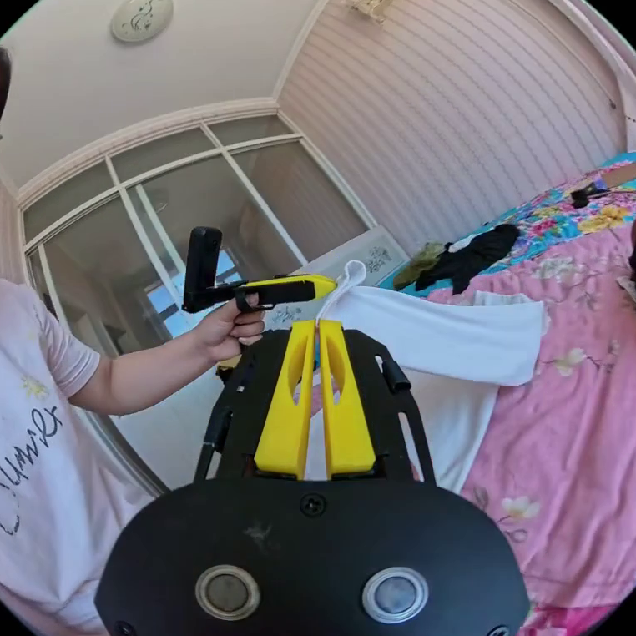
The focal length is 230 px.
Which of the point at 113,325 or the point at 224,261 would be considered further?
the point at 224,261

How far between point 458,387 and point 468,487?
0.224m

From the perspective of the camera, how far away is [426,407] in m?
0.437

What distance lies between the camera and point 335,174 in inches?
100.42

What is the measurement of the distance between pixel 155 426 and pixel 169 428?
11.1 cm

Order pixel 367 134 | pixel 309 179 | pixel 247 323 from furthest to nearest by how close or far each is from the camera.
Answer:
pixel 309 179 > pixel 367 134 > pixel 247 323

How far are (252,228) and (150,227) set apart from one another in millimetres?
902

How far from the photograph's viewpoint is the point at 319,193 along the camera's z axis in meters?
2.456

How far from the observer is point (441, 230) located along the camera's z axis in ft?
6.801

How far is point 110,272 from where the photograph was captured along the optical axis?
54.04 inches

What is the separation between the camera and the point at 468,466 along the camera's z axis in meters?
0.251

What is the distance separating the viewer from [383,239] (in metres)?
2.426

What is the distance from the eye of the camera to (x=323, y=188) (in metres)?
2.501

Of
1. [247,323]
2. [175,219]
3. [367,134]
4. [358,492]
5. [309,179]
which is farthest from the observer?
[309,179]

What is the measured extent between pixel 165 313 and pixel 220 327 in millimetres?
1594

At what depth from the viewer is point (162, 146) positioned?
1.629 metres

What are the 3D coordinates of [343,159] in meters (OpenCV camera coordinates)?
(0.311, -1.852, 2.405)

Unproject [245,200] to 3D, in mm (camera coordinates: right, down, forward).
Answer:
(-684, -1125, 2034)

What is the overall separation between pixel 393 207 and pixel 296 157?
1.302m

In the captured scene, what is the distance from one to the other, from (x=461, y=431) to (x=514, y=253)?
36.22 inches

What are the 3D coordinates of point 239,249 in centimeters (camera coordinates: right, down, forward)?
(-68.9, -59.8, 194.6)

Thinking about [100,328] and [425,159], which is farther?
[425,159]

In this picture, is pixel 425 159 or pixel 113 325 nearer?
pixel 113 325
